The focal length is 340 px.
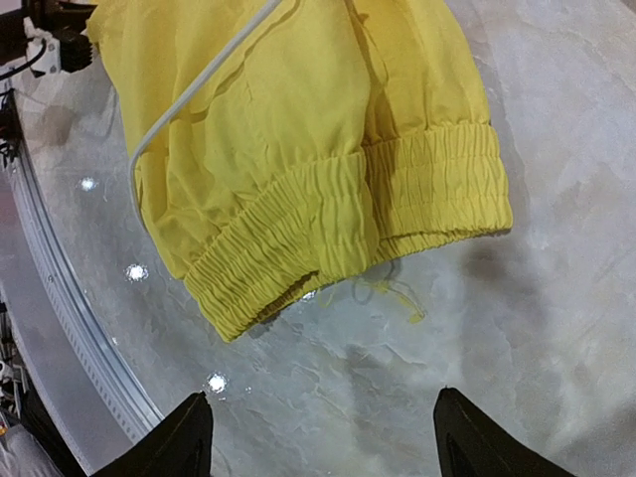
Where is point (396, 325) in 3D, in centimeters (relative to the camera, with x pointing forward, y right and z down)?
(18.4, 4.3, 4.9)

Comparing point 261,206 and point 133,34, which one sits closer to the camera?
point 261,206

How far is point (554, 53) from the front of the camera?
12.9 centimetres

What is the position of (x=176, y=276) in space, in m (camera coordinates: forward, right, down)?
(0.195, -0.088, 0.024)

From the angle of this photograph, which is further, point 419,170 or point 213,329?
point 213,329

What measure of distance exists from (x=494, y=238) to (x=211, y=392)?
0.244 meters

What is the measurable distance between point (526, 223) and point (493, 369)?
0.081 m

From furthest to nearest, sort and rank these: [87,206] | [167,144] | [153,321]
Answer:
[87,206], [153,321], [167,144]

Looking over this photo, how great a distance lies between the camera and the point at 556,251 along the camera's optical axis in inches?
5.59

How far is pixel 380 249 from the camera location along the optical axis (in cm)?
17.3

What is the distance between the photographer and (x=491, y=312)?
16.0 centimetres

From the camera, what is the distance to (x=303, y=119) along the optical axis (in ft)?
0.405

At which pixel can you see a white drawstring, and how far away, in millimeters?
(208, 73), 158 millimeters

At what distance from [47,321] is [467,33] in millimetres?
665

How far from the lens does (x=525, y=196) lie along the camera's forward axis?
5.78 inches

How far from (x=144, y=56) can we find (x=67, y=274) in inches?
13.05

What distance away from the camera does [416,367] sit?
18.0 centimetres

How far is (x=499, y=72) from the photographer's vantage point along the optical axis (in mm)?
144
